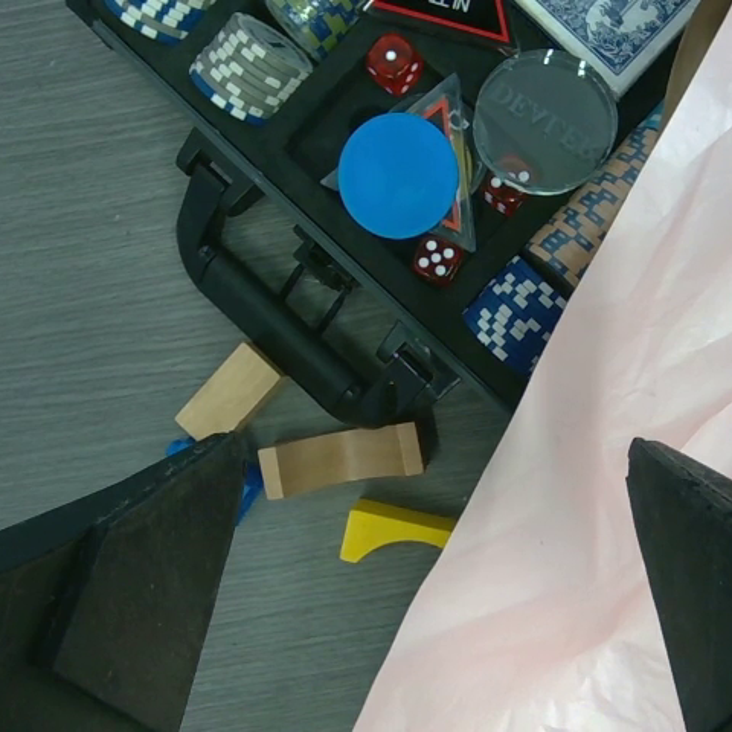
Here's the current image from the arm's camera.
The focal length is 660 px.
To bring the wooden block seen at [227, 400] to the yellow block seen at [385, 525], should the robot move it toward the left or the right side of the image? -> right
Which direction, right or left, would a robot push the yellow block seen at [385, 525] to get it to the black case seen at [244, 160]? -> left
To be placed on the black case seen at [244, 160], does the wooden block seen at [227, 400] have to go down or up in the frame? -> up
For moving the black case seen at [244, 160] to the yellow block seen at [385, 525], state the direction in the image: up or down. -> down
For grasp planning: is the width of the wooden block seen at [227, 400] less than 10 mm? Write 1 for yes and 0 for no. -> 0
